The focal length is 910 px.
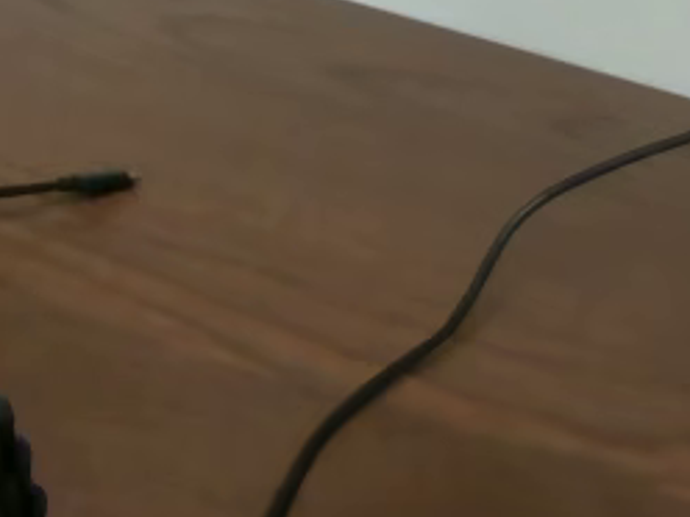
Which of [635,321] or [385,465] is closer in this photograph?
[385,465]

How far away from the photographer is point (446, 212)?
16.85 inches

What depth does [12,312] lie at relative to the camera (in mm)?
342

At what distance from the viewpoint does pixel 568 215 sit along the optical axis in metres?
0.44

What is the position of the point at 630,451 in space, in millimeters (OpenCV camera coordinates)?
(105, 71, 326)

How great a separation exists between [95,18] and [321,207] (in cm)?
20.7

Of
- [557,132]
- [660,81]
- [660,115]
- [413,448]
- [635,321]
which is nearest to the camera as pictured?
[413,448]

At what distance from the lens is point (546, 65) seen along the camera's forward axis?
57.5cm

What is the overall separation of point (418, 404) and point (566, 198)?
6.71 inches

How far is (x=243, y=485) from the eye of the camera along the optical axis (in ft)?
0.97

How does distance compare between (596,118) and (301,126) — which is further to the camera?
(596,118)

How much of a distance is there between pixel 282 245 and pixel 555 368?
124 millimetres

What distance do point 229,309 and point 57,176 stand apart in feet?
0.36

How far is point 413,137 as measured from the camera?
0.48 metres

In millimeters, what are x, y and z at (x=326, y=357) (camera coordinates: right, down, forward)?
(-5, 36, 343)

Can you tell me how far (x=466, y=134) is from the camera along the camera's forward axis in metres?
0.49

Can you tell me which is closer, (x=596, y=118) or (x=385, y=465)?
(x=385, y=465)

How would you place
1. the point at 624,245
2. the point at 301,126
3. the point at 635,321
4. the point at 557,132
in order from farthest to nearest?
1. the point at 557,132
2. the point at 301,126
3. the point at 624,245
4. the point at 635,321

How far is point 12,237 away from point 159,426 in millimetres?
113

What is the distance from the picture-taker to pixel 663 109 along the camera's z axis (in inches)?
21.75

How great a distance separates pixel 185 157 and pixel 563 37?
0.946 ft

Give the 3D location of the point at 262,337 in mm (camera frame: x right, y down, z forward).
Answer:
(-29, 29, 347)

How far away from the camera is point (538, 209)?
44.0 centimetres
